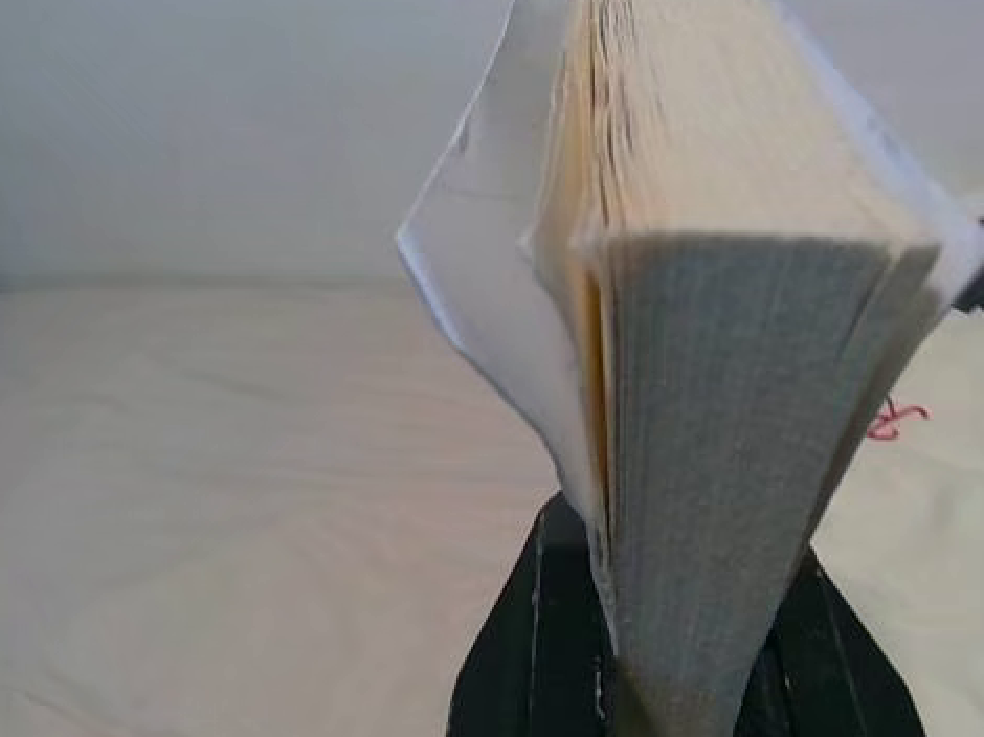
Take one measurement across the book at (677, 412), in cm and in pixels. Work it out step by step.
Real span ≈ 3.7 cm
Edges: (433, 311), (839, 480)
Span in the image = √((839 − 433)² + (480 − 311)²) = 440 px
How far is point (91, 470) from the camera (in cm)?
84.7
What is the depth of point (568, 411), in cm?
6.8
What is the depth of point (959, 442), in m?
0.536
